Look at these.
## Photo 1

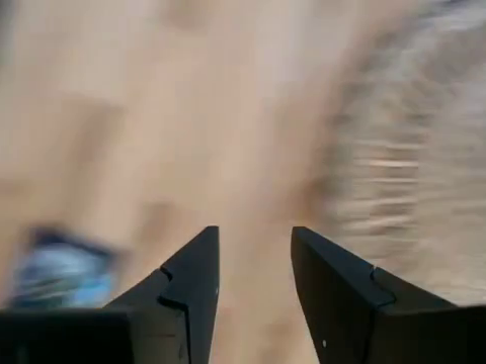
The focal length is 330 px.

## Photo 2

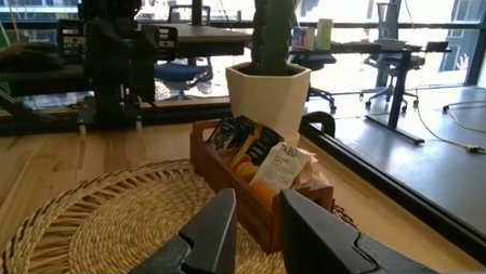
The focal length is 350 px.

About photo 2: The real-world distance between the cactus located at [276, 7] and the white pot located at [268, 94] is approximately 0.138 m.
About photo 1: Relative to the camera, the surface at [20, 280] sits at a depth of 0.216 m.
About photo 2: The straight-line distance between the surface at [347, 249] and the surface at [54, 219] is 0.410 m.
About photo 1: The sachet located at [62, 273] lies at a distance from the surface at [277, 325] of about 0.159 m.
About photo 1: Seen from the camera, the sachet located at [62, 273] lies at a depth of 0.222 m.
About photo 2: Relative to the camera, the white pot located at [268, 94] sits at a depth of 0.565 m.
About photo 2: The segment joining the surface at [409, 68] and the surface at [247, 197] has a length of 3.142 m.
